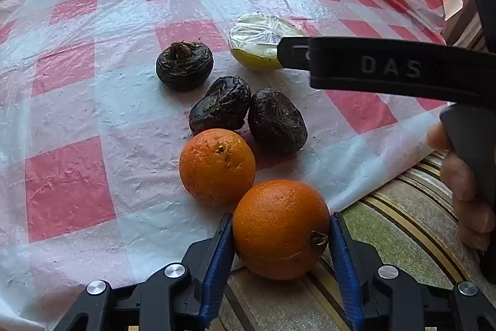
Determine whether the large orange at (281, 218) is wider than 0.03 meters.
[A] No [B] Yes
B

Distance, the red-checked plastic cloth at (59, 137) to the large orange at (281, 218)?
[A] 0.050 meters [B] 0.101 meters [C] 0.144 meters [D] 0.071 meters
C

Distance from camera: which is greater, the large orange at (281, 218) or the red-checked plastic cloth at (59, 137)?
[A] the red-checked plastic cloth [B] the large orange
A

